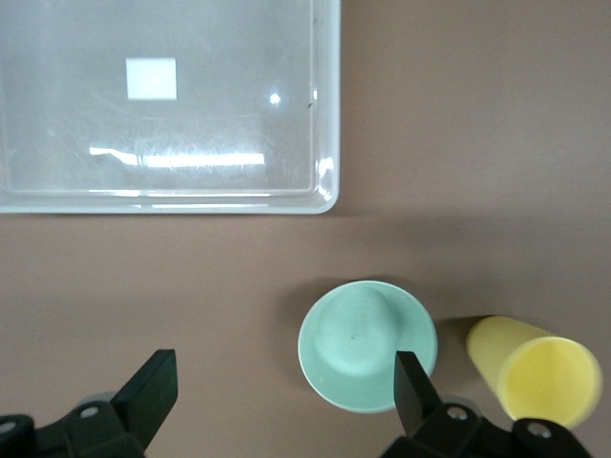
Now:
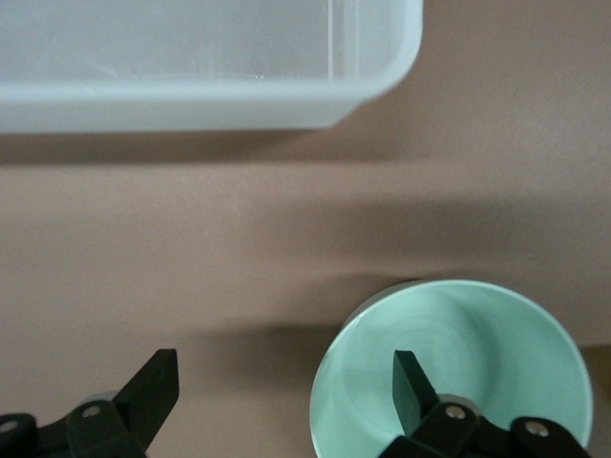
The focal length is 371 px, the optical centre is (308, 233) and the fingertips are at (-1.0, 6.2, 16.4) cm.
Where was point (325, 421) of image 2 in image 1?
[306, 353]
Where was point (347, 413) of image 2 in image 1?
[316, 349]
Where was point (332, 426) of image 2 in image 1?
[310, 356]
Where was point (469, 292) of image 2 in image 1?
[383, 287]
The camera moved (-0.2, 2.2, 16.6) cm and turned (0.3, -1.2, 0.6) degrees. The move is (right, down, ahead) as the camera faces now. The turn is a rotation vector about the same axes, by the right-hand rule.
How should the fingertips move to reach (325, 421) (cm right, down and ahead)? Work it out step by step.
Same point in image 1: (306, 353)
Lens distortion: small
With the camera's turn undone = (306, 353) rotated by (-0.3, 1.2, -0.6) degrees = (315, 355)
Disparity in y = 355 - 421 = -66 px
Pixels from centre = 355 - 233 = 122 px
Depth = (focal length × move down - pixels from centre × move ahead) / disparity = (371 × 2.2 - 122 × 16.6) / (-66) = (816.2 - 2025.2) / (-66) = -1209 / (-66) = 18.3 cm
Right of the camera = (x - centre x) × depth / focal length = (325 - 308) × 18.3 / 371 = 0.8 cm
Down from the camera = (y - centre y) × depth / focal length = (421 - 233) × 18.3 / 371 = 9.3 cm
From the fingertips = (right, down, depth) - fingertips = (0.8, 9.3, 18.3) - (-1.0, 6.2, 16.4) = (1.8, 3.1, 1.9) cm
Between the fingers? no
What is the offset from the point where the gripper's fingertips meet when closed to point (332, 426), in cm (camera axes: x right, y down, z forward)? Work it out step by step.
Same point in image 1: (310, 356)
Lens distortion: small
With the camera's turn undone = (310, 356) rotated by (-0.3, 1.2, -0.6) degrees = (319, 358)
Disparity in y = 358 - 426 = -68 px
Pixels from centre = 358 - 233 = 125 px
Depth = (focal length × move down - pixels from centre × move ahead) / disparity = (371 × 2.2 - 125 × 16.6) / (-68) = (816.2 - 2075) / (-68) = -1258.8 / (-68) = 18.5 cm
Right of the camera = (x - centre x) × depth / focal length = (332 - 308) × 18.5 / 371 = 1.2 cm
Down from the camera = (y - centre y) × depth / focal length = (426 - 233) × 18.5 / 371 = 9.6 cm
From the fingertips = (right, down, depth) - fingertips = (1.2, 9.6, 18.5) - (-1.0, 6.2, 16.4) = (2.2, 3.4, 2.1) cm
Between the fingers? no
